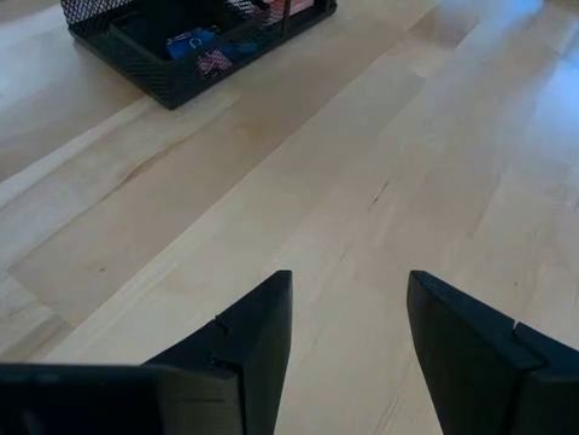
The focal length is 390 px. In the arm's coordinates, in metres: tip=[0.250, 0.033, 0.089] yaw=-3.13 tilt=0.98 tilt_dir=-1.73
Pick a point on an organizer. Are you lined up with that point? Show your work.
Organizer: pixel (133, 18)
Where the gripper would land, going straight down: (275, 376)
Offset right in the image ≈ -0.122 m
Offset up in the image ≈ 0.240 m
Image right, in the arm's axes = (cos(yaw), sin(yaw)) = (cos(-3.13), sin(-3.13)) = (-1.000, -0.012)
Image up, in the arm's axes = (-sin(yaw), cos(yaw)) = (0.012, -1.000)
Move = offset right * image right + offset up * image up = -0.122 * (-1.000, -0.012) + 0.240 * (0.012, -1.000) = (0.125, -0.239) m
New position = tip + move = (0.250, 0.033) + (0.125, -0.239) = (0.375, -0.206) m
Length of the move = sqrt(0.125^2 + (-0.239)^2) = 0.270 m
Lined up (within 0.02 m)? 0.270 >= 0.02, so no
